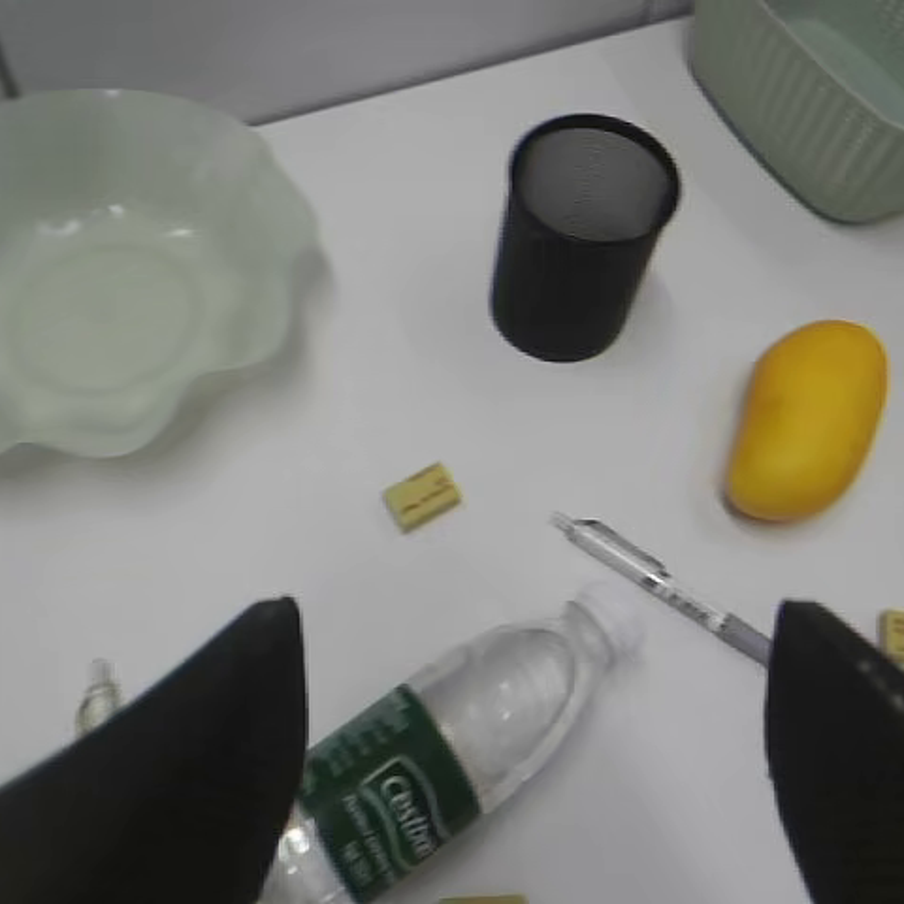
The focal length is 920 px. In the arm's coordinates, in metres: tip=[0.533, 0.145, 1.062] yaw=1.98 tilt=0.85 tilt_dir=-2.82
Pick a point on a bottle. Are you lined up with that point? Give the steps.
Bottle: at (460, 754)
Going straight down, the gripper lands at: (447, 817)
Gap right in the picture ≈ 0.003 m
Gap up in the picture ≈ 0.020 m
Picture right, in the arm's axes = (cos(yaw), sin(yaw)) = (cos(1.98), sin(1.98)) = (-0.398, 0.917)
Picture up, in the arm's axes = (-sin(yaw), cos(yaw)) = (-0.917, -0.398)
Move = gap right × picture right + gap up × picture up = 0.003 × (-0.398, 0.917) + 0.020 × (-0.917, -0.398) = (-0.020, -0.005) m
Goal = tip + move = (0.533, 0.145) + (-0.020, -0.005) = (0.513, 0.140) m
Length of the move = √((-0.020)² + (-0.005)²) = 0.021 m
Lined up (within 0.02 m)? 0.021 ≥ 0.02, so no
